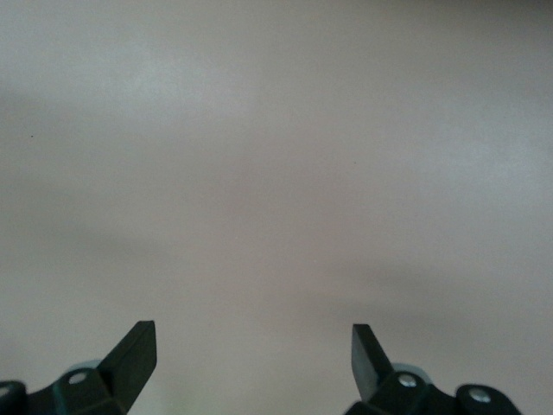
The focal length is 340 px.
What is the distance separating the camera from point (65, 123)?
0.53m

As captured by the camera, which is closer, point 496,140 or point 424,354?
point 496,140

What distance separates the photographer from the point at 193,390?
0.59m

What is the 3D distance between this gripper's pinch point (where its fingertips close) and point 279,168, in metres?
0.38

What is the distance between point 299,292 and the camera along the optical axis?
1.825ft

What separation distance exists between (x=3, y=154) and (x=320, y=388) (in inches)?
26.04

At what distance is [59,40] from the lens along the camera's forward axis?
511mm

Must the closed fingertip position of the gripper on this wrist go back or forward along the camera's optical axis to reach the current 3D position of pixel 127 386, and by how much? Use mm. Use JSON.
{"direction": "back", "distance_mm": 42}

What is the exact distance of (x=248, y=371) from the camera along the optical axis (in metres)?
0.58

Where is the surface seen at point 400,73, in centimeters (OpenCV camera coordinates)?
(18.2, -20.3, 49.7)

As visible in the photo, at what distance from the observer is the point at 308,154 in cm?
52.1

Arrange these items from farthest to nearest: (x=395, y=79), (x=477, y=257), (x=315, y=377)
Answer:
(x=315, y=377)
(x=477, y=257)
(x=395, y=79)

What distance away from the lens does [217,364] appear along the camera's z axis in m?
0.58

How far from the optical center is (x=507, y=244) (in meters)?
0.53

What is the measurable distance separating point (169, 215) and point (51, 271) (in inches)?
9.24

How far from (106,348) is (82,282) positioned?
0.13 m

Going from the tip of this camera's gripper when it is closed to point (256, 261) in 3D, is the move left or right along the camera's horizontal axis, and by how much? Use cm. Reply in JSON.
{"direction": "left", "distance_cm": 2.6}

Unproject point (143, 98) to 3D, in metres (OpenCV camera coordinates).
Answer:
(-0.210, -0.173, 0.519)

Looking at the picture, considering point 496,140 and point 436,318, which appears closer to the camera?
point 496,140

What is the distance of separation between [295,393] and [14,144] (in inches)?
24.80

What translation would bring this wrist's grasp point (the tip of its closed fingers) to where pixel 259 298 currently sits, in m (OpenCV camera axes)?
(-0.021, 0.091, 0.397)

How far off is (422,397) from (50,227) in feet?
2.06

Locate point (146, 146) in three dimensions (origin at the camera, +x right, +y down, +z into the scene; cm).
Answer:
(-21.0, -9.9, 53.0)

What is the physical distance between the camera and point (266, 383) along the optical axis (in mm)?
583

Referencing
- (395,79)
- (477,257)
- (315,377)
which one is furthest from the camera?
(315,377)

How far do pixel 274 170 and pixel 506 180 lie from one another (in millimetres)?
361

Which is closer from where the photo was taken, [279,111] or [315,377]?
[279,111]
